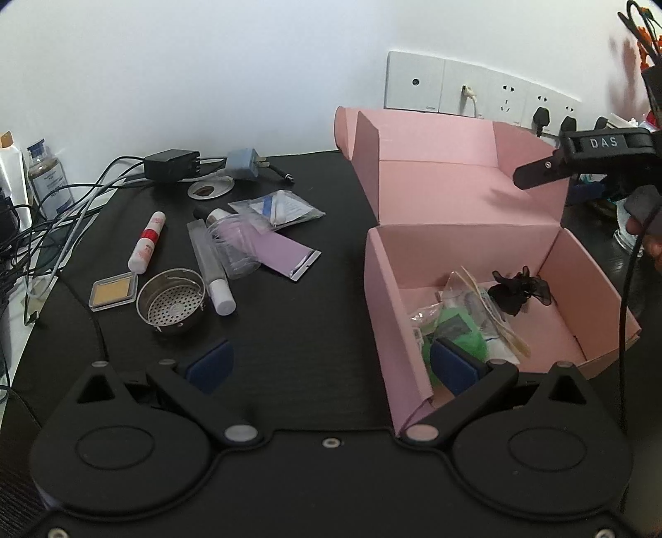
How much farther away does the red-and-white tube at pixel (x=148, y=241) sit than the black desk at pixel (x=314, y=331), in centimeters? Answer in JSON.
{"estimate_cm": 4.0}
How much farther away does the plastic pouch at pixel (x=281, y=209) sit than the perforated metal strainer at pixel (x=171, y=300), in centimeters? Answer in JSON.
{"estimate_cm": 7.8}
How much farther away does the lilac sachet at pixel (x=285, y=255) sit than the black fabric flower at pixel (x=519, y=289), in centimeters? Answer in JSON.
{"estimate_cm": 4.8}
